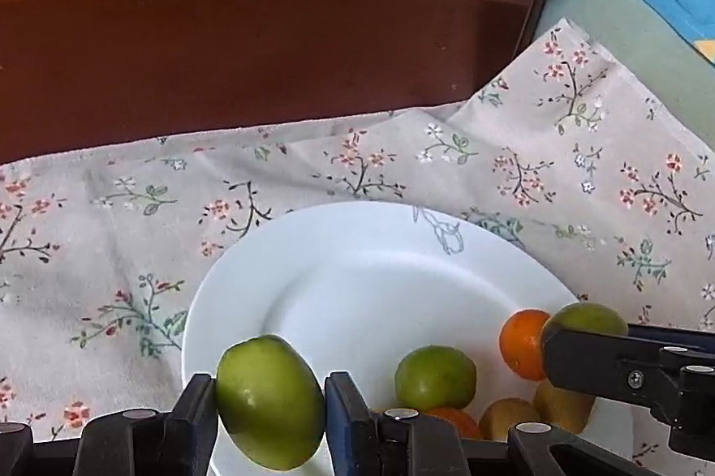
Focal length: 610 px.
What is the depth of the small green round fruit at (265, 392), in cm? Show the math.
Real size: about 3.4 cm
Edges: (244, 341), (298, 467)
Size in the image = sqrt((298 - 244)^2 + (467 - 341)^2) = 137 px
Distance = focal length * real size / size in the image = 610 * 3.4 / 137 = 15.1 cm
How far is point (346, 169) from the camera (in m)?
0.359
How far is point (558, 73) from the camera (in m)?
0.352
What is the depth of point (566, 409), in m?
0.225
